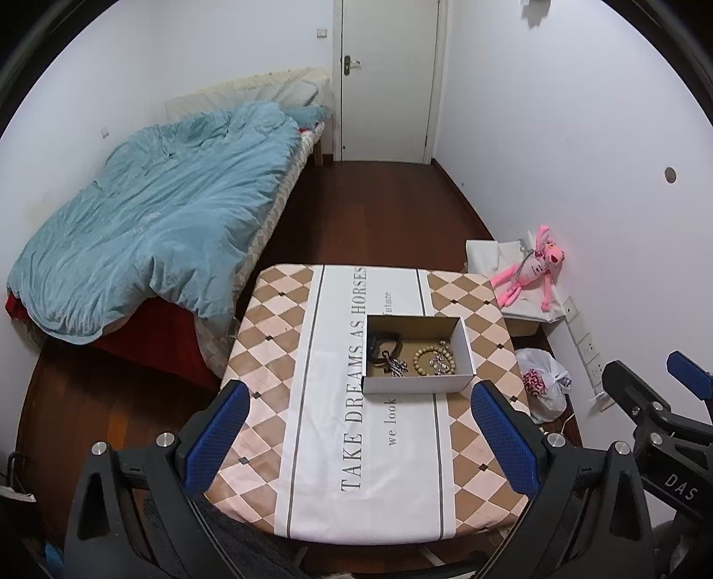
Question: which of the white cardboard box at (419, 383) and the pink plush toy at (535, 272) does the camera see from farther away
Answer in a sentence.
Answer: Of the white cardboard box at (419, 383) and the pink plush toy at (535, 272), the more distant from the viewpoint is the pink plush toy.

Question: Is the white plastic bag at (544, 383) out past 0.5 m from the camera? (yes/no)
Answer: yes

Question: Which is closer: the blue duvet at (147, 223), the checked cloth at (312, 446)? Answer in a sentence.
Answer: Comparing the blue duvet at (147, 223) with the checked cloth at (312, 446), the nearer to the camera is the checked cloth.

